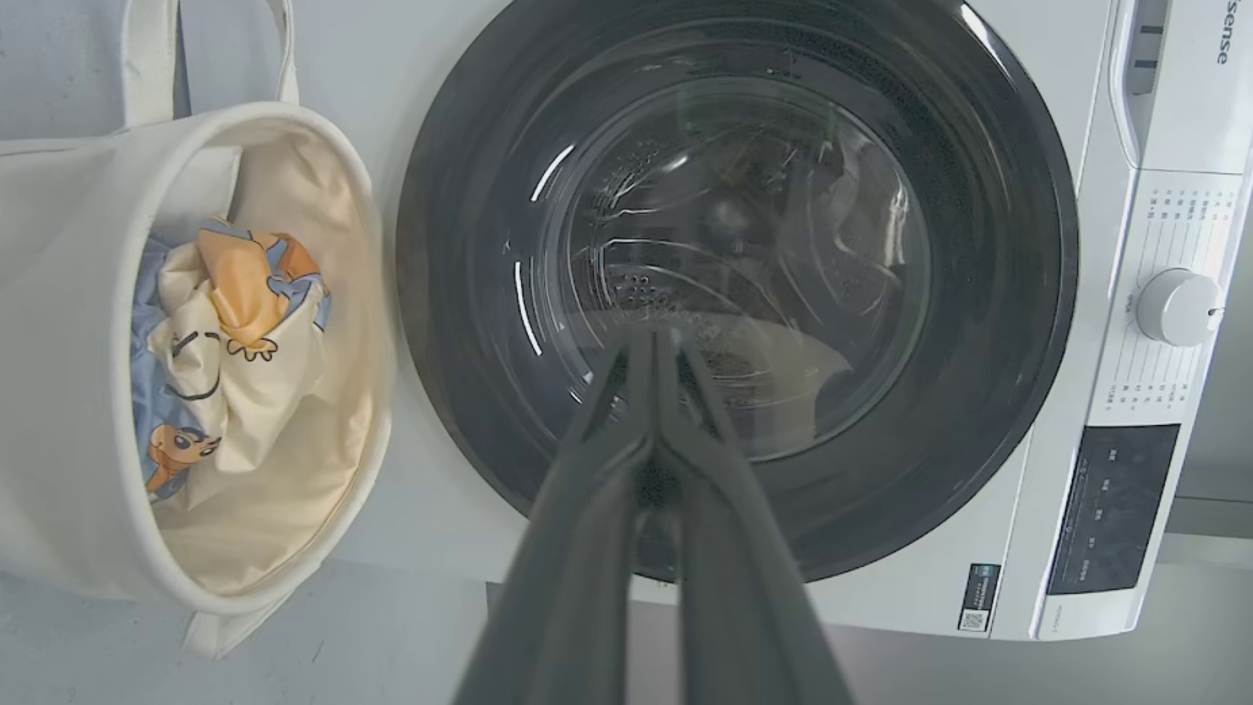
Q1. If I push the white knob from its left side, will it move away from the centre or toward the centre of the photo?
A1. Away from the centre.

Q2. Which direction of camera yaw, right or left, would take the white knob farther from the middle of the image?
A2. Left.

